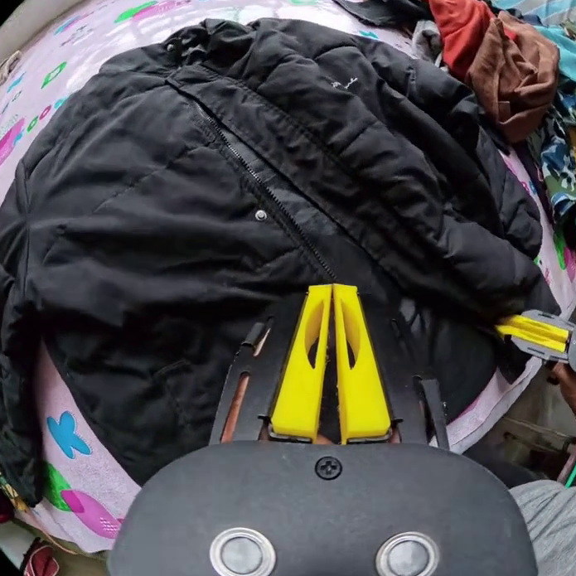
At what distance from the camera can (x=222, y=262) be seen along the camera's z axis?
7.43 inches

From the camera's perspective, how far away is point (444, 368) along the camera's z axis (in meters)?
0.206

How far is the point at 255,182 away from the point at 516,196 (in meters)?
0.410

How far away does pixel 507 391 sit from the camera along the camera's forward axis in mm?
253

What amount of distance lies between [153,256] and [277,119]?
176 mm

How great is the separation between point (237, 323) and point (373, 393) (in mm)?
148

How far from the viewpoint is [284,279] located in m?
0.200

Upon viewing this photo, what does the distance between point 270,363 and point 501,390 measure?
414 millimetres

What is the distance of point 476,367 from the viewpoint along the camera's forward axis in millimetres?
215

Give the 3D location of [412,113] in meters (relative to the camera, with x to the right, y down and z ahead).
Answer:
(0.137, -0.208, 0.202)

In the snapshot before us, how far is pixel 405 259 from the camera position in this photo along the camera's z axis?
215mm

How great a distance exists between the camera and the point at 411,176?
0.190m

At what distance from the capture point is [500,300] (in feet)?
0.641

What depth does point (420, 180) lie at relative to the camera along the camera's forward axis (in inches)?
7.61

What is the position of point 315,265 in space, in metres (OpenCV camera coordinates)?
(0.024, -0.020, 0.206)

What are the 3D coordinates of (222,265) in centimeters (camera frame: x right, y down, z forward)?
(-5.4, -1.8, 18.9)

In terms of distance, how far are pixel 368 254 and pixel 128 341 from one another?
0.781 ft

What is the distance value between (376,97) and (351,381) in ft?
0.984
